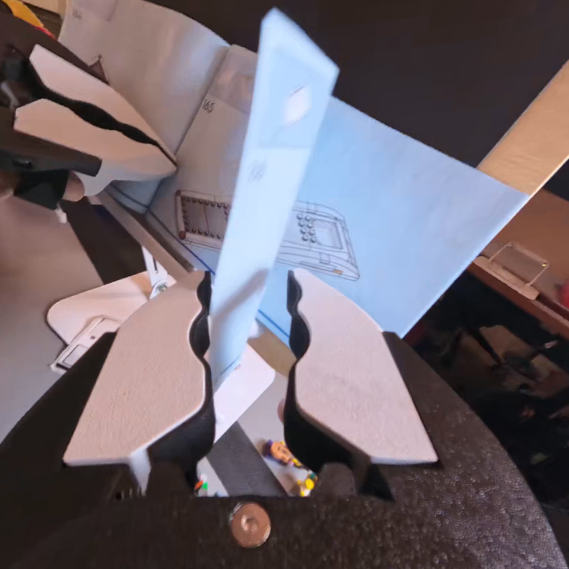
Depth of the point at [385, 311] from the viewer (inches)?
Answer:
6.5 in
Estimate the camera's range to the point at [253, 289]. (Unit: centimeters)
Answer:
13.4 cm
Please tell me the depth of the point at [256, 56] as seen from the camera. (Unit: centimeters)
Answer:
19.5 cm
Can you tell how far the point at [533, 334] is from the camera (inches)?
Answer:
49.6 in
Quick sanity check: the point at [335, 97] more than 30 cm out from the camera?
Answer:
No
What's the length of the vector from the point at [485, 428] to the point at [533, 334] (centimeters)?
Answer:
145.9 cm
